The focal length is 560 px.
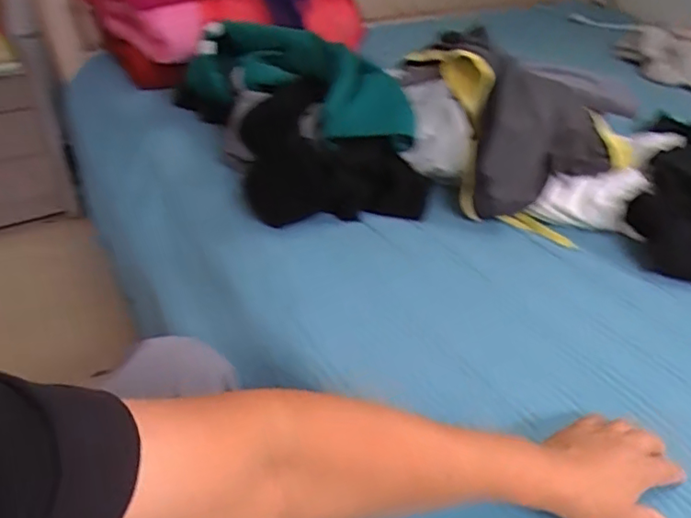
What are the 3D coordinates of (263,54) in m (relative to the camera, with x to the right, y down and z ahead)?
(-0.152, -0.379, 1.033)

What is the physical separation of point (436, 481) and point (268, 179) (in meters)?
0.641

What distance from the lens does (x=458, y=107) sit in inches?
34.89

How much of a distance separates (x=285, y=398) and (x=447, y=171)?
61.3 cm

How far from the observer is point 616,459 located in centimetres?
44.1

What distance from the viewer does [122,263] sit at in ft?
3.700

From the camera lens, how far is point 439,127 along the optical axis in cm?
88.0

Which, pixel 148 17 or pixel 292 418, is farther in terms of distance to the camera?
pixel 148 17

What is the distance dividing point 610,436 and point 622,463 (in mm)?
32

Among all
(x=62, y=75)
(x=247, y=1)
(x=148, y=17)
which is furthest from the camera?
(x=62, y=75)

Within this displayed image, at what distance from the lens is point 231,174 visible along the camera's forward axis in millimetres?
935

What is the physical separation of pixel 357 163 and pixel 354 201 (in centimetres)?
6.5

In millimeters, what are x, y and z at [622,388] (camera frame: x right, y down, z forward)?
(285, 133, 575)

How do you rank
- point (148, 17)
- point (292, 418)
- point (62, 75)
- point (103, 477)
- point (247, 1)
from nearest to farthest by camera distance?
point (103, 477) < point (292, 418) < point (148, 17) < point (247, 1) < point (62, 75)

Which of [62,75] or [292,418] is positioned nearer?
[292,418]

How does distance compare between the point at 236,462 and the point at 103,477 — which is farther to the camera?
the point at 236,462

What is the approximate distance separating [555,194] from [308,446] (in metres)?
0.618

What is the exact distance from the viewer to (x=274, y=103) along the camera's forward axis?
3.070 ft

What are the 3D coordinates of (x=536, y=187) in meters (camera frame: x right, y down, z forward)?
(0.279, -0.104, 0.817)

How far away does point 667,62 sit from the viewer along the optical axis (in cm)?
153.9

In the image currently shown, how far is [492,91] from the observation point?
2.748 feet

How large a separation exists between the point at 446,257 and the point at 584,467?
1.315 feet

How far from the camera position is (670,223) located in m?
0.786
